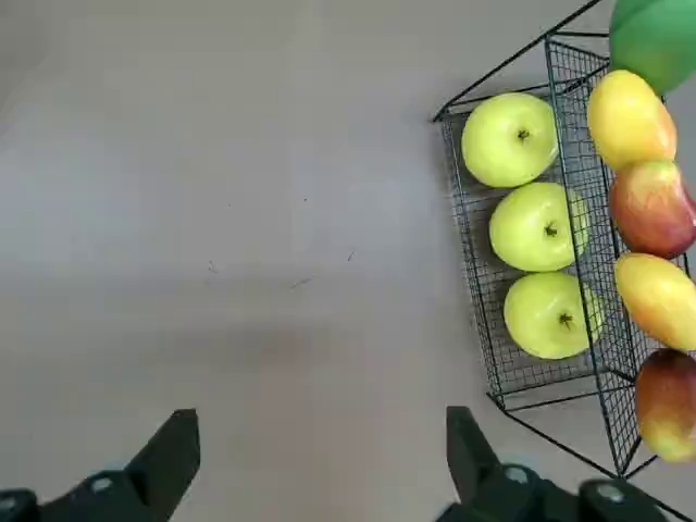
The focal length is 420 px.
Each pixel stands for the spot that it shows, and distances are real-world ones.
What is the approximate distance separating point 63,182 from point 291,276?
1.099 feet

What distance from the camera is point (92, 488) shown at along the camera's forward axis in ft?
0.313

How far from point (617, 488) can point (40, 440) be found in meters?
0.727

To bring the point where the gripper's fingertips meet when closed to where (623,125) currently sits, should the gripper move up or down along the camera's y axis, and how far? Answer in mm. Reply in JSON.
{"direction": "up", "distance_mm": 173}

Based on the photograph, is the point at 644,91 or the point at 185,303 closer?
the point at 644,91

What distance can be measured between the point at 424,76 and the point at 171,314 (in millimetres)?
474

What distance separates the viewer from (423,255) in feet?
1.897

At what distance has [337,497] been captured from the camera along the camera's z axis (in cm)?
59.7

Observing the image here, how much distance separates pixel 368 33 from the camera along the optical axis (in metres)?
0.559

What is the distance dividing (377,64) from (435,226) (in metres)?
0.231

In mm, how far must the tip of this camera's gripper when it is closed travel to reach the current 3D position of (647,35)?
370

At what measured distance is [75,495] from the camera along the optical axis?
0.094m

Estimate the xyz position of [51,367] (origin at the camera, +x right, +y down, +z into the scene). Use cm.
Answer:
(-41.4, 14.5, 58.1)

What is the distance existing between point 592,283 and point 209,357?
20.99 inches

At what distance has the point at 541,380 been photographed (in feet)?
1.925

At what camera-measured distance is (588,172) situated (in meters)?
0.557

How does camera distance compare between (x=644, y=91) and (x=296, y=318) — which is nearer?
(x=644, y=91)

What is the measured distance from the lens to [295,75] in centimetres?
56.1

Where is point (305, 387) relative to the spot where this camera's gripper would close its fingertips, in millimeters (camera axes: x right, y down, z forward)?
(-53, 120, 432)

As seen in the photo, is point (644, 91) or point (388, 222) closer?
point (644, 91)

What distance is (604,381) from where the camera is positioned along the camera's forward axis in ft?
1.904

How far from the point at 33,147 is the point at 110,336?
0.276m

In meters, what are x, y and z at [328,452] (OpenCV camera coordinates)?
(-0.029, 0.269, 0.593)

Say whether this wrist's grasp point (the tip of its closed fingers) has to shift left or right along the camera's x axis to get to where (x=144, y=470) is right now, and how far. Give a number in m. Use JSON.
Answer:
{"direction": "left", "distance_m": 0.044}

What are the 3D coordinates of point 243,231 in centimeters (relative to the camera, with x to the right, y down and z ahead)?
(-14.5, -4.3, 57.4)
